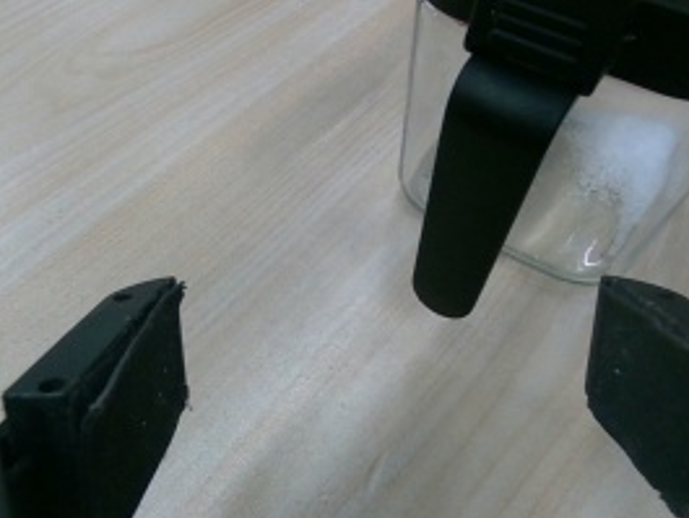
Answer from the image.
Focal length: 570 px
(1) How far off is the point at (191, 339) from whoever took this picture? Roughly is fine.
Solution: 15cm
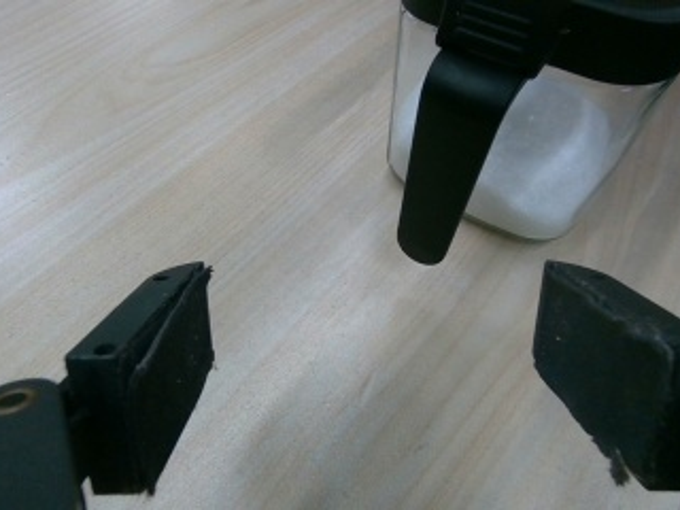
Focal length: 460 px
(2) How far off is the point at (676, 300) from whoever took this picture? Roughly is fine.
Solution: 15cm
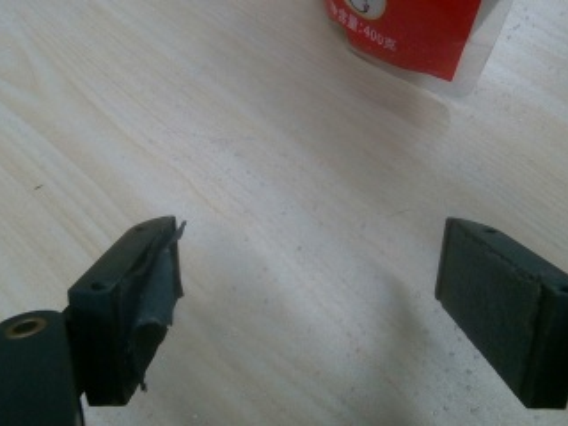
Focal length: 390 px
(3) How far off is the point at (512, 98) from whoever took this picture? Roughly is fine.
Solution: 16cm
